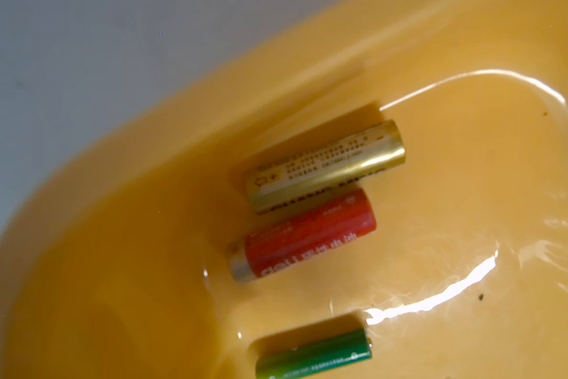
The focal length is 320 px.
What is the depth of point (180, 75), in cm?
9.6
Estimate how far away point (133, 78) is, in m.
0.096
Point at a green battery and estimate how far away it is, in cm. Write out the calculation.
Location: (327, 354)
Endpoints: (256, 376), (368, 342)
Size in the image = √((368 − 256)² + (376 − 342)²) = 117 px
Real size ≈ 4.5 cm
Depth = focal length × real size ÷ size in the image = 320 × 4.5 ÷ 117 = 12.3 cm
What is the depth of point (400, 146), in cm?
9.3
